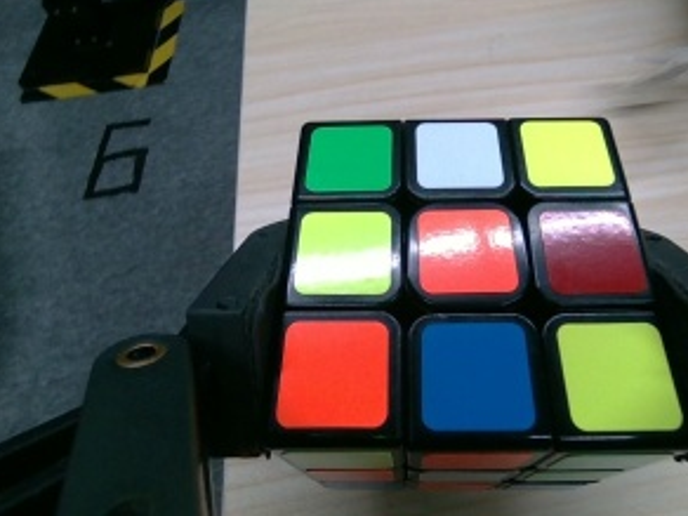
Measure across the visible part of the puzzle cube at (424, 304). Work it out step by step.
True size ≈ 5.3 cm
Edges: (286, 307), (651, 301)
Apparent size = √((651 − 286)² + (307 − 301)²) = 365 px
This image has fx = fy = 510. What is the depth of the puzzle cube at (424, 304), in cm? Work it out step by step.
Distance = focal length × true size / apparent size = 510 × 5.3 / 365 = 7.4 cm
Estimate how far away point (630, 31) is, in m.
0.226
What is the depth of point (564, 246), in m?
0.079
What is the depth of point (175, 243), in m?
0.952
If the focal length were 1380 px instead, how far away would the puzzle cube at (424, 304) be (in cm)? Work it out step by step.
Distance = focal length × true size / apparent size = 1380 × 5.3 / 365 = 20.0 cm
